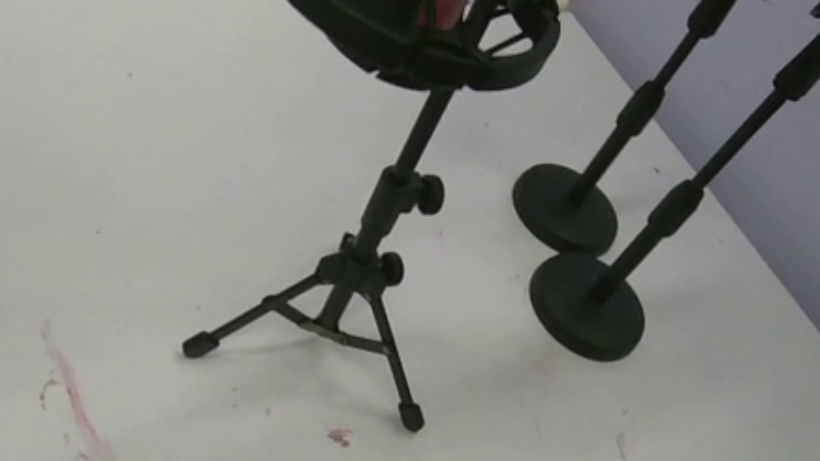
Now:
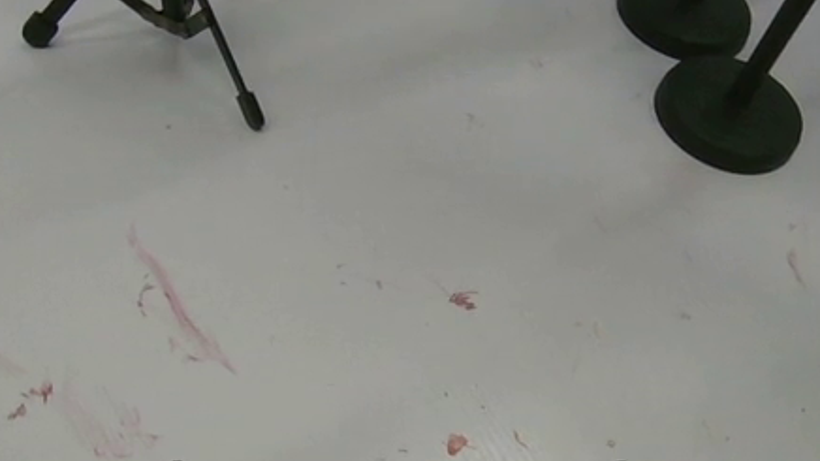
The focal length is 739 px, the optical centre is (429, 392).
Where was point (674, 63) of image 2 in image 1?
[551, 254]
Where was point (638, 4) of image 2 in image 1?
[529, 198]
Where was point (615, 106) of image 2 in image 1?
[497, 283]
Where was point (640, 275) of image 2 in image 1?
[494, 437]
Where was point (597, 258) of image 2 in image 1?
[461, 416]
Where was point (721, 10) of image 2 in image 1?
[595, 217]
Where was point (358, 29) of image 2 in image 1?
[288, 173]
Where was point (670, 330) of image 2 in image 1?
out of view
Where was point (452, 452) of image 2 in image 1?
out of view
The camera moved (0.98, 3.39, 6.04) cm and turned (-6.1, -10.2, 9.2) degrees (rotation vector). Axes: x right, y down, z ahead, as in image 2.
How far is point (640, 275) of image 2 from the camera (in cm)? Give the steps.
Same point in image 1: (494, 437)
Lens distortion: small
Corrected for the turn = (494, 437) rotated by (6.1, 10.2, -9.2) degrees = (630, 336)
Parallax in y = 336 - 275 = 61 px
Pixels from centre = 336 - 392 = -56 px
Depth = (focal length × move down - pixels from centre × move ahead) / parallax = (739 × 3.39 - (-56) × 6.04) / 61 = (2505.21 - (-338.24)) / 61 = 2843.45 / 61 = 46.6 cm
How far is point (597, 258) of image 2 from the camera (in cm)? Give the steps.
Same point in image 1: (461, 416)
Lens distortion: small
Corrected for the turn = (461, 416) rotated by (6.1, 10.2, -9.2) degrees = (592, 321)
Parallax in y = 321 - 258 = 63 px
Pixels from centre = 321 - 392 = -71 px
Depth = (focal length × move down - pixels from centre × move ahead) / parallax = (739 × 3.39 - (-71) × 6.04) / 63 = (2505.21 - (-428.84)) / 63 = 2934.05 / 63 = 46.6 cm
